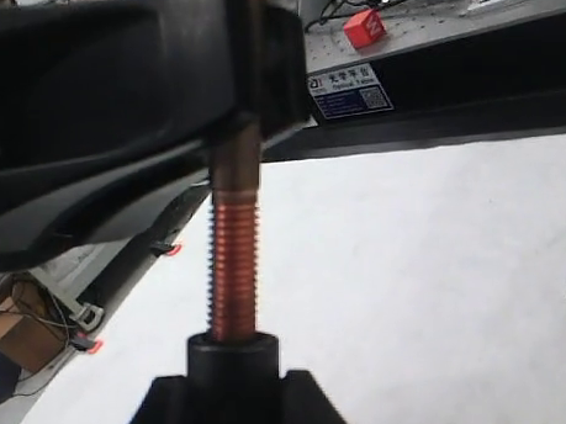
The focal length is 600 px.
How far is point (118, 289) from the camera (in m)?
2.21
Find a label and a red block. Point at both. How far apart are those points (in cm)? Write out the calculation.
Label: pixel (344, 93), depth ≈ 76.0 cm
Red block: pixel (364, 28), depth ≈ 72.0 cm
Gap across the image ≈ 6.7 cm
Depth gap = 76.0 − 72.0 = 4.0 cm
Straight-line distance = √(gap across the image² + depth gap²) = √(6.7² + 4.0²) = 7.8 cm
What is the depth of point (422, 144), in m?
0.61
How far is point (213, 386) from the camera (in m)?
0.11
